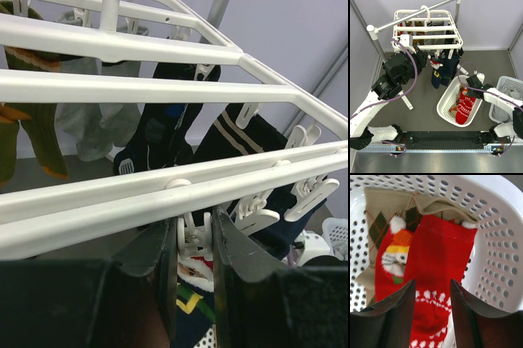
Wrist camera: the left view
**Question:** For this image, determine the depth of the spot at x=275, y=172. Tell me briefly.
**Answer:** Maybe 14.3 centimeters.

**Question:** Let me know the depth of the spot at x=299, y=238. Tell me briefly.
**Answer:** Roughly 44.4 centimeters.

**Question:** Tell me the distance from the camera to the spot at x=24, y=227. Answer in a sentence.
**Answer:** It's 8.5 centimeters away.

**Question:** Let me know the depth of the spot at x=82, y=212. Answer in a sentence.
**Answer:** Its depth is about 9.6 centimeters.

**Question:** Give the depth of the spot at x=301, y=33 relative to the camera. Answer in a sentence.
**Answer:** The camera is 67.9 centimeters from the spot at x=301, y=33.

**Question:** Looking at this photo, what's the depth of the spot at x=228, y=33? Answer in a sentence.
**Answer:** The camera is 62.2 centimeters from the spot at x=228, y=33.

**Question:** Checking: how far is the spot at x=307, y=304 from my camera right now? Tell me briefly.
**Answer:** Looks like 3.0 centimeters.

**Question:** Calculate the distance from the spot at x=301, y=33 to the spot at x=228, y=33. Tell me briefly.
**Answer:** Estimated: 20.8 centimeters.

